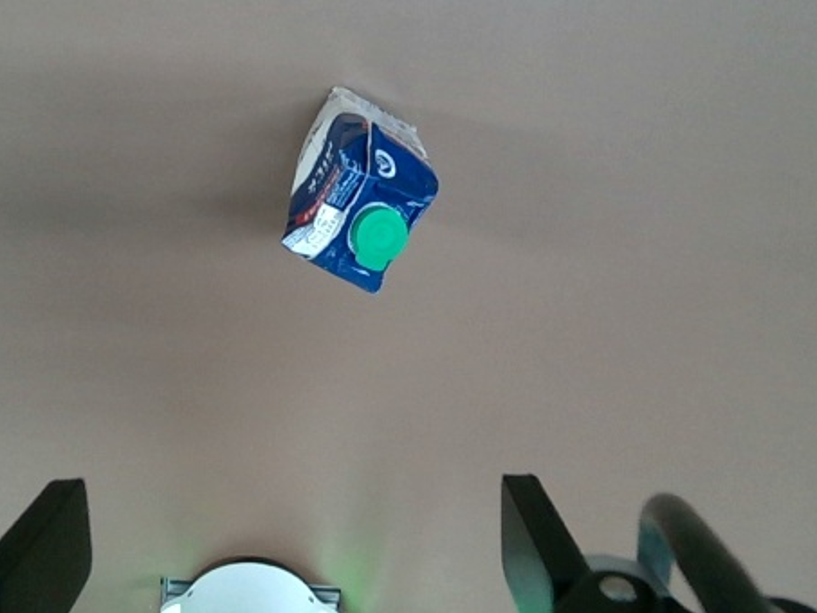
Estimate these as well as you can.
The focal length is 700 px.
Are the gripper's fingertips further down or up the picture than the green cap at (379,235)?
The gripper's fingertips are further down in the picture.
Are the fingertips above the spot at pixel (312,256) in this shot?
No.
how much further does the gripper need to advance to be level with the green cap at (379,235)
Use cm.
Looks like 22.7 centimetres.
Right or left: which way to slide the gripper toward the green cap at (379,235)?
I'm going with right.
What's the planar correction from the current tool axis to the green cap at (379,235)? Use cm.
Shift 3.4 centimetres right and 3.3 centimetres up.
